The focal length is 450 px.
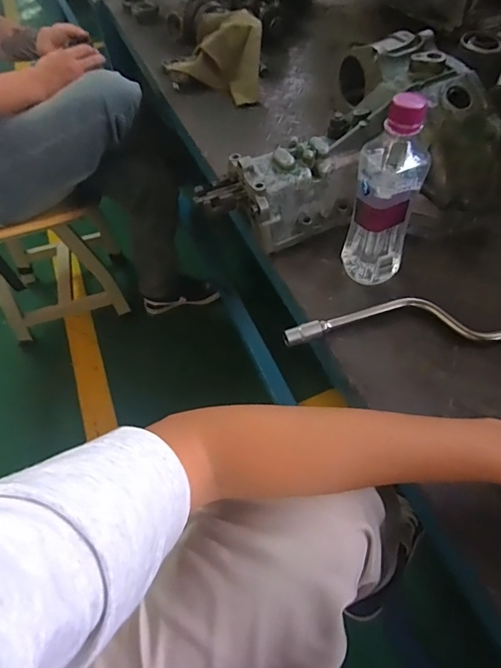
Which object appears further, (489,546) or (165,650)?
(489,546)

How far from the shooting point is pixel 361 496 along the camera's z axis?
347 millimetres

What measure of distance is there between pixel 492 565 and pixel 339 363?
0.692 feet

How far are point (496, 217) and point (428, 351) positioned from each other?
0.248 m

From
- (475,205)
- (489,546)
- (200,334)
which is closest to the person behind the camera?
(489,546)

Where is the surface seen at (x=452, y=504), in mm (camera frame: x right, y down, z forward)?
(170, 143, 374)

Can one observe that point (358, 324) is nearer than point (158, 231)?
Yes

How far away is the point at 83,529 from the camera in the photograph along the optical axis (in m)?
0.200

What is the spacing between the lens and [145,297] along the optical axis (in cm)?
142.8

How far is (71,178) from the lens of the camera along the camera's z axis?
0.995m

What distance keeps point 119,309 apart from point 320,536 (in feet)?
4.069

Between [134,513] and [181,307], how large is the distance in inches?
49.25

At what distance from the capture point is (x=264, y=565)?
31.0 cm

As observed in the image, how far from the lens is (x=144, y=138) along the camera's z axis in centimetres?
108.0

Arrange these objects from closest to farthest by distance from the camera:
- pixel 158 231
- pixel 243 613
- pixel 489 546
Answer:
pixel 243 613
pixel 489 546
pixel 158 231

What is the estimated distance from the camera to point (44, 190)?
3.276 ft

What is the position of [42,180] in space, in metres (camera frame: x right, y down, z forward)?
(-0.456, -0.336, 0.974)

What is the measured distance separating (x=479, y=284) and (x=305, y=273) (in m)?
0.201

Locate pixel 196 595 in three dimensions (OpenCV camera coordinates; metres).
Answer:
(-0.039, 0.190, 0.323)

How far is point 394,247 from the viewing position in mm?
504

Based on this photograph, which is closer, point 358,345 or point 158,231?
point 358,345

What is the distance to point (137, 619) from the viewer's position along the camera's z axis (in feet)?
1.106

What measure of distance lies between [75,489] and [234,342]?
4.044 ft
